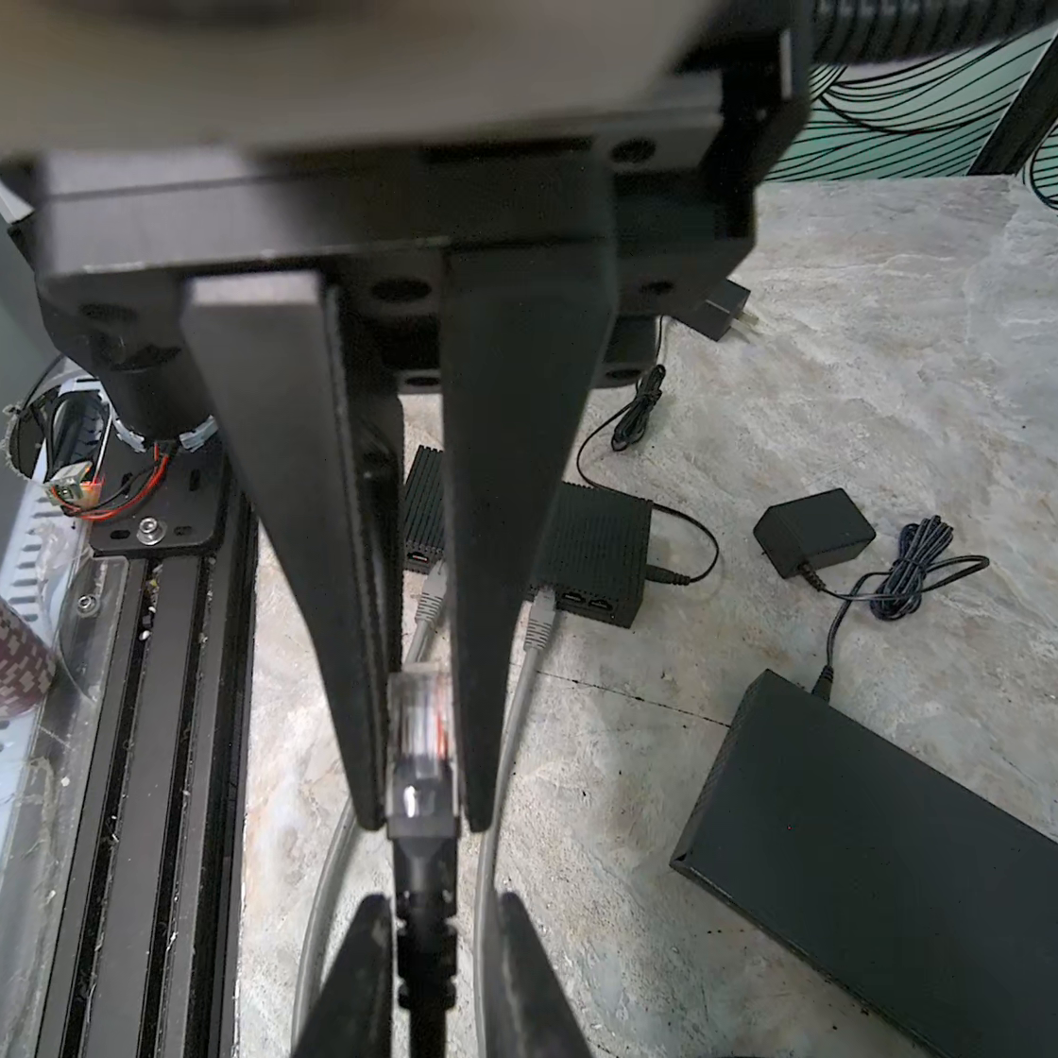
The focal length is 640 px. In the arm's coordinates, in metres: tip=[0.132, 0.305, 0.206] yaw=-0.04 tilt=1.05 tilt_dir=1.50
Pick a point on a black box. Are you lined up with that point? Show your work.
Black box: at (961, 923)
Spot straight below the gripper: (429, 921)
Error right in the picture ≈ 0.226 m
Error up in the picture ≈ 0.014 m
Picture right, in the arm's axes = (cos(yaw), sin(yaw)) = (cos(-0.04), sin(-0.04)) = (0.999, -0.040)
Picture up, in the arm's axes = (-sin(yaw), cos(yaw)) = (0.040, 0.999)
Move = error right × picture right + error up × picture up = 0.226 × (0.999, -0.040) + 0.014 × (0.040, 0.999) = (0.226, 0.005) m
Target = tip + move = (0.132, 0.305) + (0.226, 0.005) = (0.358, 0.310) m
Distance to move = √(0.226² + 0.005²) = 0.226 m
Lined up (within 0.02 m)? 0.226 ≥ 0.02, so no
